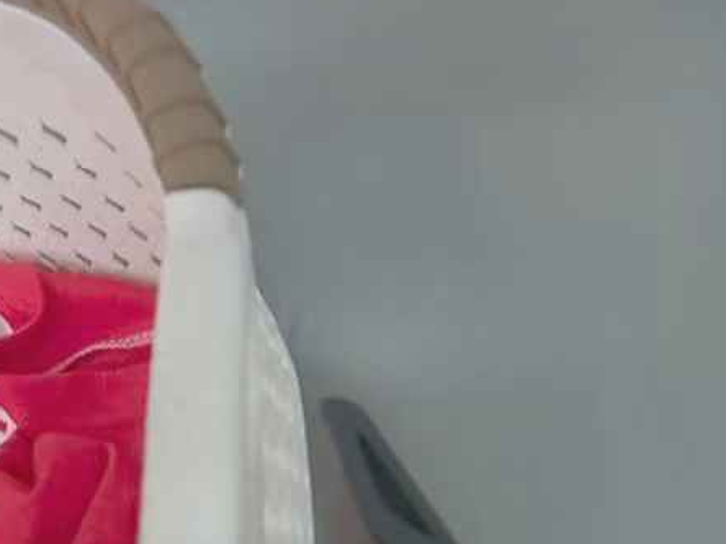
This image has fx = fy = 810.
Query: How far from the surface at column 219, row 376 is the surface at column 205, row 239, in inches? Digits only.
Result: 0.6
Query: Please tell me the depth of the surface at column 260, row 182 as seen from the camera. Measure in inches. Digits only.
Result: 10.4
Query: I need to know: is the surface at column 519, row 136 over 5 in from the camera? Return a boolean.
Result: True
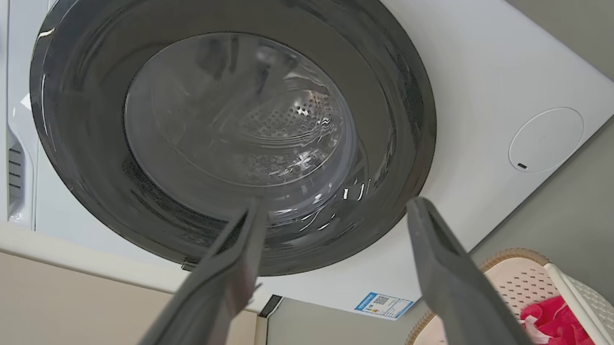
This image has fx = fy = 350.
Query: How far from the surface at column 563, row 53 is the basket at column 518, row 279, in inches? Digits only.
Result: 11.7
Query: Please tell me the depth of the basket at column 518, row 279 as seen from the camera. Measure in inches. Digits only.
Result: 18.0
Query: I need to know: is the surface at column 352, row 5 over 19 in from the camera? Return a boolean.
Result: False
